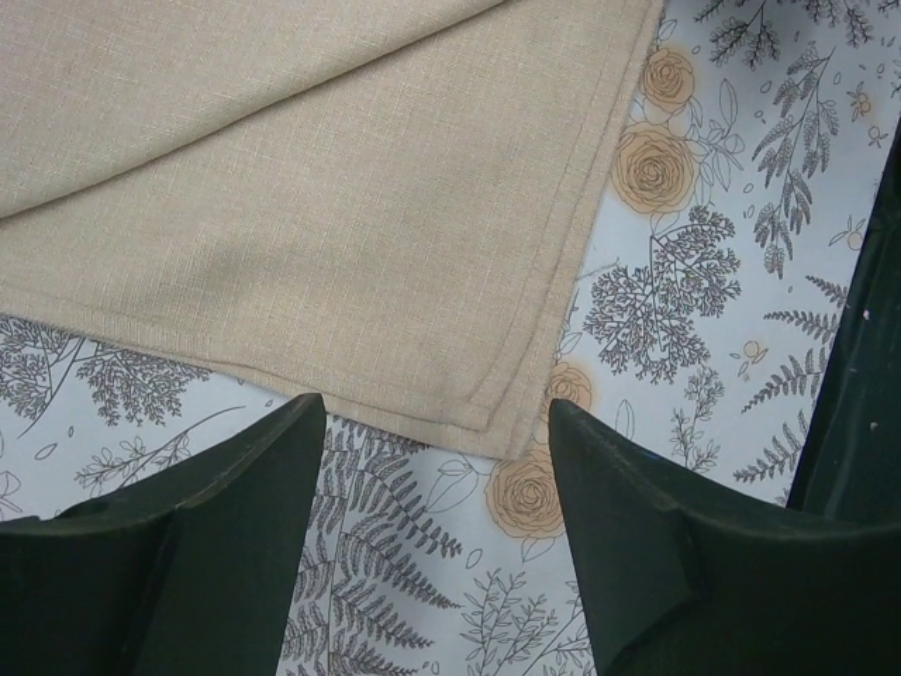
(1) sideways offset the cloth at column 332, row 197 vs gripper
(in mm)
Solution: Left 41 mm.
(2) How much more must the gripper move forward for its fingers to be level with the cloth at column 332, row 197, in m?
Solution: 0.101 m.
